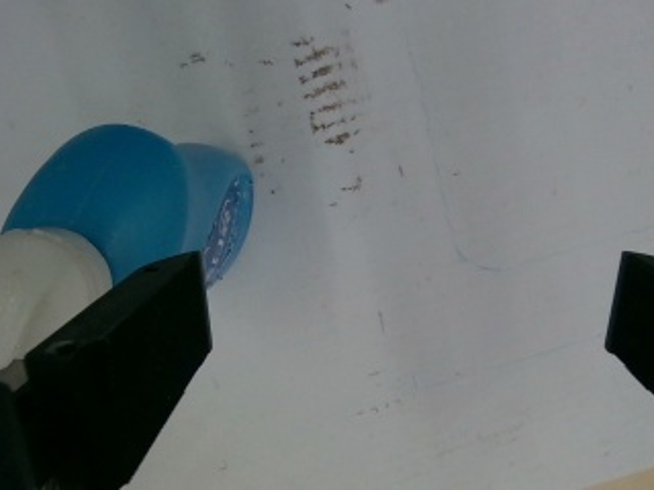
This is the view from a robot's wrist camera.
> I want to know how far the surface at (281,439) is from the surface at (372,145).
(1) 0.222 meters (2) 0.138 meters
(1)
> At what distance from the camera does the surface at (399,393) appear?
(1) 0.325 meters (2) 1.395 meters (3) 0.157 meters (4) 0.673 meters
(1)
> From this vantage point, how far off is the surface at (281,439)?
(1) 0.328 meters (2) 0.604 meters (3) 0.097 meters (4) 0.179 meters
(1)
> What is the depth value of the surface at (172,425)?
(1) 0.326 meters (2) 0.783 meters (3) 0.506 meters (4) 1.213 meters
(1)
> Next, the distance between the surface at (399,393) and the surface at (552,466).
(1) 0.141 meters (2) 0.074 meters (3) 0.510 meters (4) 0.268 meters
(1)
